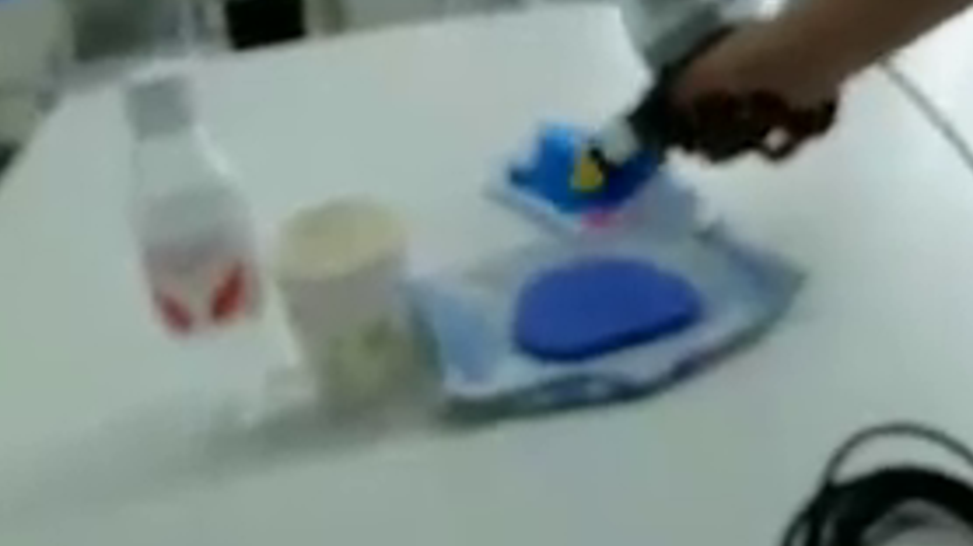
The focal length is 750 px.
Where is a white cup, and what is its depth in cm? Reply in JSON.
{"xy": [337, 260], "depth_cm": 32.6}
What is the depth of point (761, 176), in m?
0.58
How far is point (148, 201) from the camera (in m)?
0.28
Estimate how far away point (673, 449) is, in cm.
33.3
